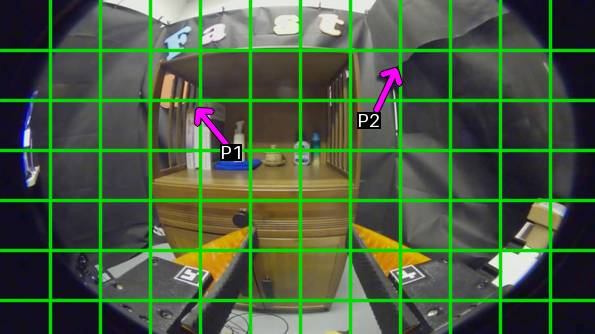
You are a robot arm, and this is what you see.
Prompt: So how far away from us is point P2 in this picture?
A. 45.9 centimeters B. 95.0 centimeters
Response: B

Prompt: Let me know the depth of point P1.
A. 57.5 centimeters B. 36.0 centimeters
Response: A

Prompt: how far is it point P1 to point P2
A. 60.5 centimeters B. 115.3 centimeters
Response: B

